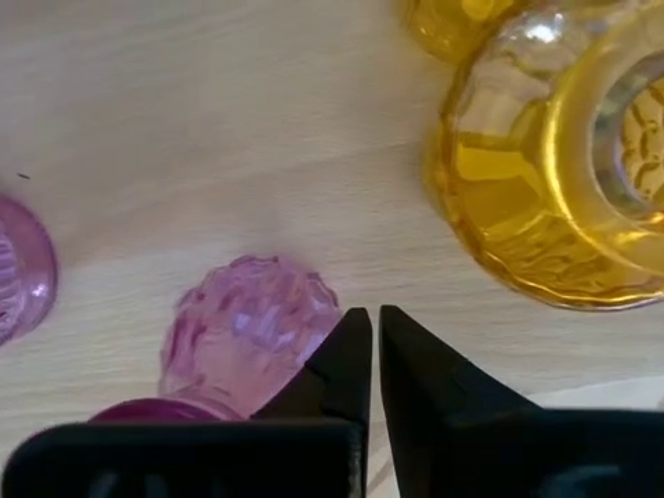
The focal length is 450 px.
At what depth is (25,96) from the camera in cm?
17.6

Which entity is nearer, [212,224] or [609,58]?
[609,58]

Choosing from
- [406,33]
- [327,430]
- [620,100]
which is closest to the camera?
[327,430]

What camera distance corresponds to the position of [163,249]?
18.2 cm

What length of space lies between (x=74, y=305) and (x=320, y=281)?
0.105m

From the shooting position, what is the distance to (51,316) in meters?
0.189

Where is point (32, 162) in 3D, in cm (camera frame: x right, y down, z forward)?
(-12.1, -3.5, 18.0)

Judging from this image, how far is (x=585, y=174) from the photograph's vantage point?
75 millimetres

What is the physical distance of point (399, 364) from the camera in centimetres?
7.9

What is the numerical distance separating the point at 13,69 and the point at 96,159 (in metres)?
0.048

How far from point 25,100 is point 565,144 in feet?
0.640

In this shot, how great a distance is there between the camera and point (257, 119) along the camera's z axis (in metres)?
0.172

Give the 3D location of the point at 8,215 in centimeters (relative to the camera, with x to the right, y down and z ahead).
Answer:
(-12.6, -1.3, 17.3)

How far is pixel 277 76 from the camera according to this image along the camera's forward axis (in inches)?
6.68

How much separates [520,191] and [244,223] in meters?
0.117

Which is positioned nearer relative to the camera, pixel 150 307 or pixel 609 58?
pixel 609 58

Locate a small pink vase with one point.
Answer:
(248,325)

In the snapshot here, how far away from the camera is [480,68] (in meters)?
0.092
